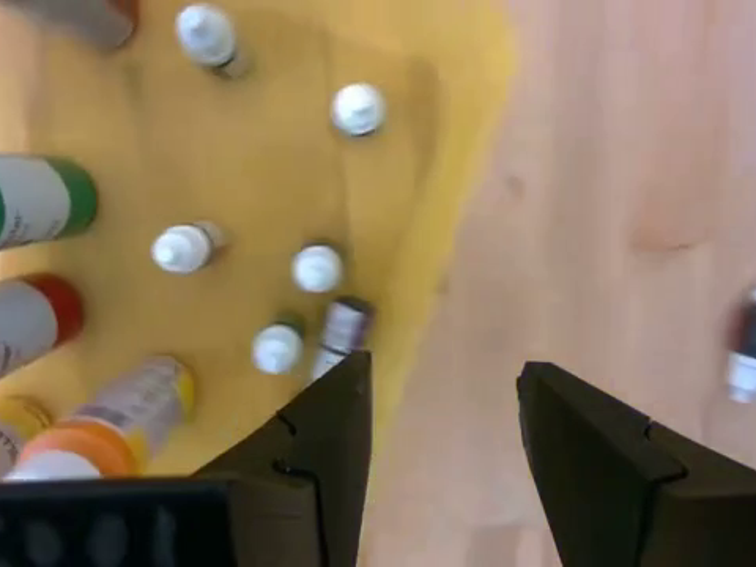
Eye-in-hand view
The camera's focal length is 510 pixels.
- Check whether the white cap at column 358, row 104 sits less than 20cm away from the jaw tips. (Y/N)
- Y
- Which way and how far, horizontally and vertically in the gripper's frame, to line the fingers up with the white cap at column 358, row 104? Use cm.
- left by 2.8cm / up by 5.5cm
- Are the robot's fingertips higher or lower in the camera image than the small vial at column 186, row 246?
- lower
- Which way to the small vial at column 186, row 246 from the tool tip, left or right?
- left
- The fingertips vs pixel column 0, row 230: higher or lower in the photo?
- lower
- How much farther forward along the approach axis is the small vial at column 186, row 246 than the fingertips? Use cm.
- around 8.3cm
